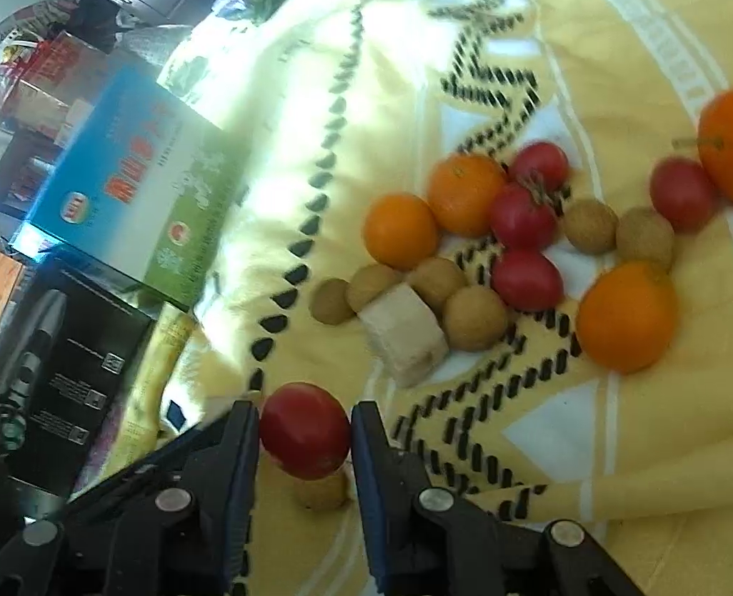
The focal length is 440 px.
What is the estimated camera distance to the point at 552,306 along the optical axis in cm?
15.8

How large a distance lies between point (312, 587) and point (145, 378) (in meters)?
0.201

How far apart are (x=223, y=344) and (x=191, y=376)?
3.1 centimetres

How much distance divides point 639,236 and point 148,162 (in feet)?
1.101

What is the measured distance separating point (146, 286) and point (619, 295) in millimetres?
303

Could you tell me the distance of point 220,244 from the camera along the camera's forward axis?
33.2 centimetres

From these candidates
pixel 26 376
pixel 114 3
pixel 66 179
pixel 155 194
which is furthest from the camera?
pixel 114 3

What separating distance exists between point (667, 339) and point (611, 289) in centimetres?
2.6

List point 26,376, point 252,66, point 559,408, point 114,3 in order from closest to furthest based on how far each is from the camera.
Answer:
point 559,408 → point 26,376 → point 252,66 → point 114,3

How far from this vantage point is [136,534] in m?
0.061

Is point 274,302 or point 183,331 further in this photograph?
point 183,331

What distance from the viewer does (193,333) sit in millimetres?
303

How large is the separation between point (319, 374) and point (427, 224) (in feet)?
0.287

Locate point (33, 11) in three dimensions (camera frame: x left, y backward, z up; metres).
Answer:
(1.626, -1.406, 1.540)

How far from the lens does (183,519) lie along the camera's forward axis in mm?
68

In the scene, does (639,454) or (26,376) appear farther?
(26,376)

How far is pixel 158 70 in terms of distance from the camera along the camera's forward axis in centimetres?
164.4

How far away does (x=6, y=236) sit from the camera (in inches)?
51.13

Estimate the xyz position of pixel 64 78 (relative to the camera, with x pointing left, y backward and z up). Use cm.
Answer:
(120.1, -133.0, 94.0)

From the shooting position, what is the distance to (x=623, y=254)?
13.9cm

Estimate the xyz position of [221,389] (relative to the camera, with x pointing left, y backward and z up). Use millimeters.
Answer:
(82, -238, -52)

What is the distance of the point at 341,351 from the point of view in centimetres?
21.3

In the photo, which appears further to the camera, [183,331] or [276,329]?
[183,331]
